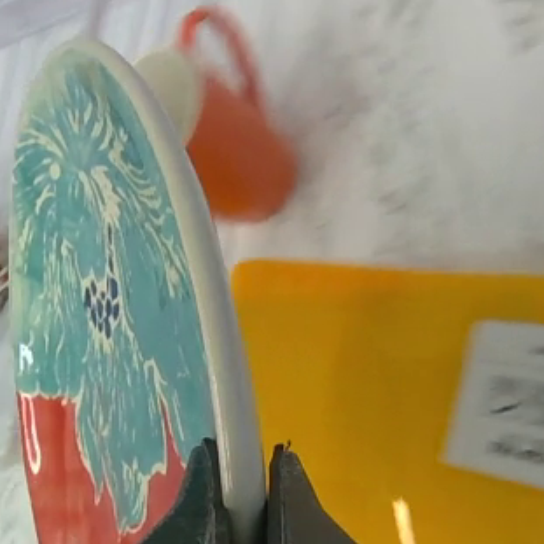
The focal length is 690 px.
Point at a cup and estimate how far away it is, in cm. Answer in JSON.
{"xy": [244, 160], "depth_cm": 38.9}
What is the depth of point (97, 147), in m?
0.19
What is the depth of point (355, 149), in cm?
40.7
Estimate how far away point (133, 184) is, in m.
0.17
